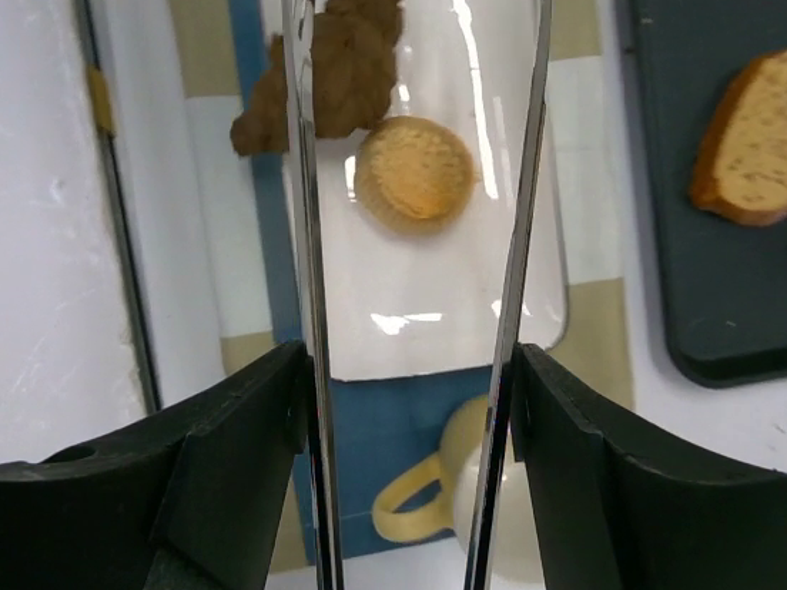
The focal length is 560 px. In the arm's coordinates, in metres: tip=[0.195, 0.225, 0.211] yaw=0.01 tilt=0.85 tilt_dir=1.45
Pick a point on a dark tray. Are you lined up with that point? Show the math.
Dark tray: at (747, 315)
Spot straight below the gripper: (379, 307)
Offset right in the picture ~ 0.249 m
Offset up in the picture ~ -0.008 m
Picture right, in the arm's axes = (cos(yaw), sin(yaw)) = (cos(0.01), sin(0.01)) = (1.000, 0.010)
Picture up, in the arm's axes = (-sin(yaw), cos(yaw)) = (-0.010, 1.000)
Move = offset right * picture right + offset up * picture up = 0.249 * (1.000, 0.010) + (-0.008) * (-0.010, 1.000) = (0.249, -0.006) m
New position = tip + move = (0.195, 0.225) + (0.249, -0.006) = (0.444, 0.219) m
Distance to move = sqrt(0.249**2 + (-0.006)**2) = 0.249 m
Lined up (within 0.02 m)? 0.249 >= 0.02, so no
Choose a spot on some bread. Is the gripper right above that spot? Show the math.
Bread: at (772, 126)
Spot straight below the gripper: (379, 307)
Offset right in the picture ~ 0.246 m
Offset up in the picture ~ 0.113 m
Picture right, in the arm's axes = (cos(yaw), sin(yaw)) = (cos(0.01), sin(0.01)) = (1.000, 0.010)
Picture up, in the arm's axes = (-sin(yaw), cos(yaw)) = (-0.010, 1.000)
Move = offset right * picture right + offset up * picture up = 0.246 * (1.000, 0.010) + 0.113 * (-0.010, 1.000) = (0.245, 0.115) m
New position = tip + move = (0.195, 0.225) + (0.245, 0.115) = (0.440, 0.340) m
Distance to move = sqrt(0.245**2 + 0.115**2) = 0.271 m
Lined up (within 0.02 m)? 0.271 >= 0.02, so no
